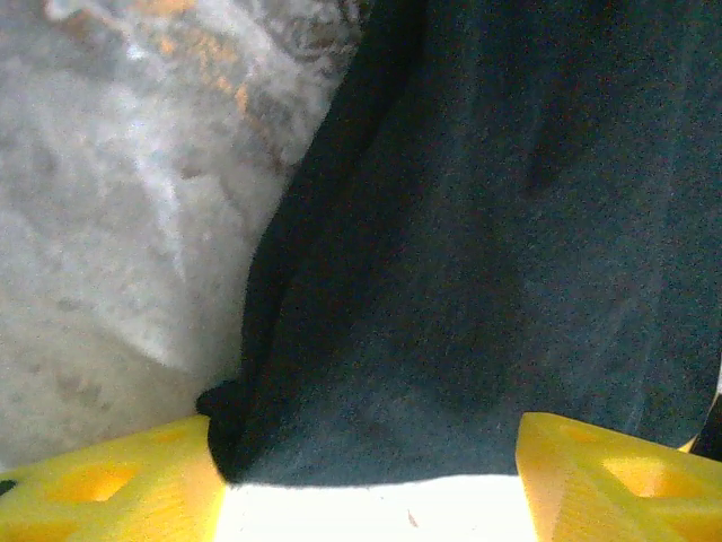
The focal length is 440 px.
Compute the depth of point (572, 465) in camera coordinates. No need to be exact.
69 mm
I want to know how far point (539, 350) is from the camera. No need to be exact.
125 mm
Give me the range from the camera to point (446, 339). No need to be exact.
103 mm
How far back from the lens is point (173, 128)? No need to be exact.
64 mm
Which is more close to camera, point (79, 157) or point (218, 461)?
point (79, 157)
